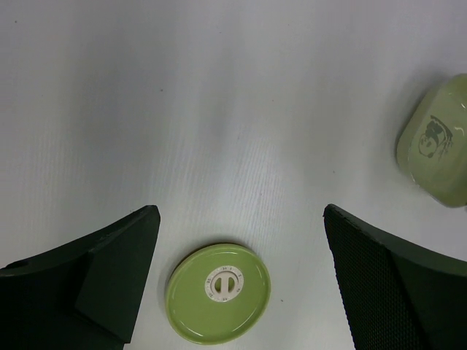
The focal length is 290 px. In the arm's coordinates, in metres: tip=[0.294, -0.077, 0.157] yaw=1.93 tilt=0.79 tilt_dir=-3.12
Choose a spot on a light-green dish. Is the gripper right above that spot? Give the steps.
Light-green dish: at (208, 311)
Spot straight below the gripper: (195, 176)
Gap right in the picture ≈ 0.011 m
Gap up in the picture ≈ -0.150 m
Picture right, in the arm's axes = (cos(yaw), sin(yaw)) = (cos(1.93), sin(1.93)) = (-0.352, 0.936)
Picture up, in the arm's axes = (-sin(yaw), cos(yaw)) = (-0.936, -0.352)
Move = gap right × picture right + gap up × picture up = 0.011 × (-0.352, 0.936) + (-0.150) × (-0.936, -0.352) = (0.137, 0.063) m
Goal = tip + move = (0.294, -0.077) + (0.137, 0.063) = (0.431, -0.014) m
Distance to move = √(0.137² + 0.063²) = 0.151 m
Lined up (within 0.02 m)? 0.151 ≥ 0.02, so no
